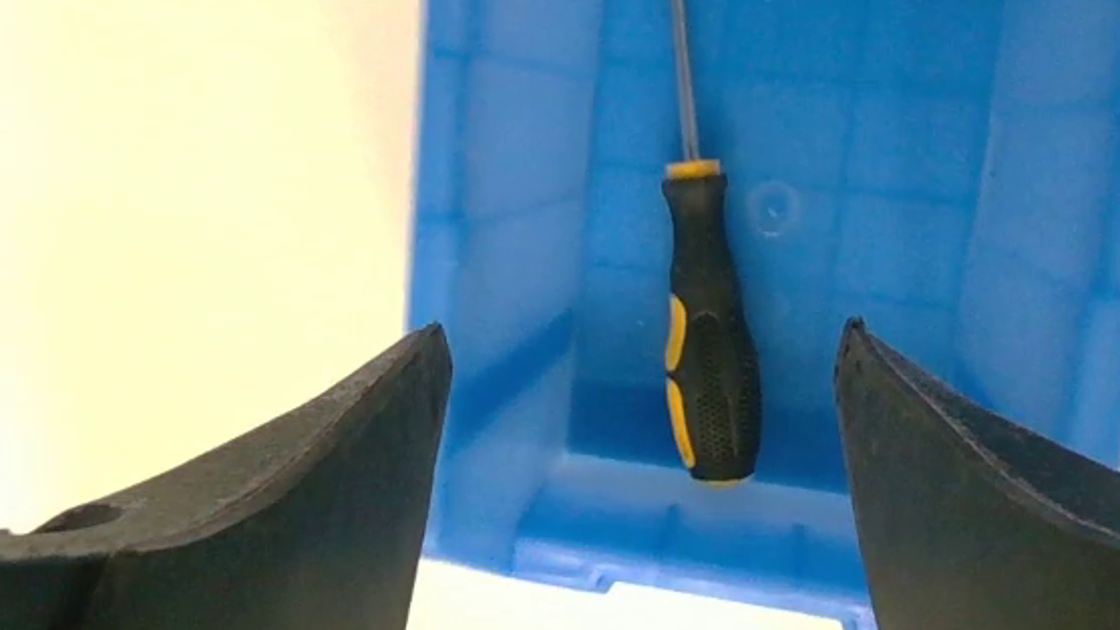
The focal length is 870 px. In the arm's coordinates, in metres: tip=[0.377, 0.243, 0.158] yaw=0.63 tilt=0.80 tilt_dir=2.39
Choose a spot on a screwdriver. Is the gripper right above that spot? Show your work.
Screwdriver: at (710, 349)
Going straight down, the gripper lands at: (720, 259)
Offset right in the picture: about -0.002 m
Offset up in the picture: about -0.026 m
Picture right, in the arm's axes = (cos(yaw), sin(yaw)) = (cos(0.63), sin(0.63)) = (0.808, 0.589)
Picture up, in the arm's axes = (-sin(yaw), cos(yaw)) = (-0.589, 0.808)
Move = offset right * picture right + offset up * picture up = -0.002 * (0.808, 0.589) + (-0.026) * (-0.589, 0.808) = (0.014, -0.022) m
New position = tip + move = (0.377, 0.243) + (0.014, -0.022) = (0.391, 0.221) m
Length of the move = sqrt(0.014^2 + (-0.022)^2) = 0.026 m
Lined up (within 0.02 m)? 0.026 >= 0.02, so no
